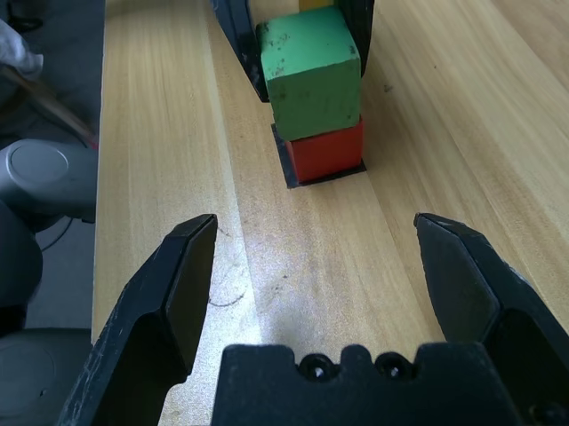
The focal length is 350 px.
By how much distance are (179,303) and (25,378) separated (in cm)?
33.3

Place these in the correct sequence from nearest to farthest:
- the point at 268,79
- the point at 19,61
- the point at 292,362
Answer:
the point at 292,362, the point at 268,79, the point at 19,61

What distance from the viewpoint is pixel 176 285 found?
88 mm

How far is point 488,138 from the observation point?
0.211 metres

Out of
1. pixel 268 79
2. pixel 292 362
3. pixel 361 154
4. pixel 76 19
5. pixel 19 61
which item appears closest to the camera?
pixel 292 362

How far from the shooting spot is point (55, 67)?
1.638 meters

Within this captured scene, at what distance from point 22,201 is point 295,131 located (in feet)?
1.279

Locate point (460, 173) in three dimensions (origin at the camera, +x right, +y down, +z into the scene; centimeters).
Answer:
(10.6, -2.3, 20.2)

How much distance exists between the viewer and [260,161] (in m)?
0.222

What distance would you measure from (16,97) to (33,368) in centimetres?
129.6

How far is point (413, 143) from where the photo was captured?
0.215 m

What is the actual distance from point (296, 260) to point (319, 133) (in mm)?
68

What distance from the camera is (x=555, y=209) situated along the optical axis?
7.29 inches

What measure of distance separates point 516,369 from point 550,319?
1.4 cm

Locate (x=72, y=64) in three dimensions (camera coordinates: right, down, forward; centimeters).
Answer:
(-98.0, -70.9, 163.8)

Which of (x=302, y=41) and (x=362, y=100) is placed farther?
(x=362, y=100)

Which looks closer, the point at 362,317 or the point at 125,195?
the point at 362,317

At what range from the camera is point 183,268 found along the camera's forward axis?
0.309 feet

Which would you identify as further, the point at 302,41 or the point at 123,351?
the point at 302,41

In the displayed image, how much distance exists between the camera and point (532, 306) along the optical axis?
0.248 feet

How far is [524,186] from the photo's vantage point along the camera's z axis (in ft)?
0.633

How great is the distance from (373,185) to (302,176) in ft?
0.138

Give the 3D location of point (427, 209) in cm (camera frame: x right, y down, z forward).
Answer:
(8.3, -0.2, 19.4)
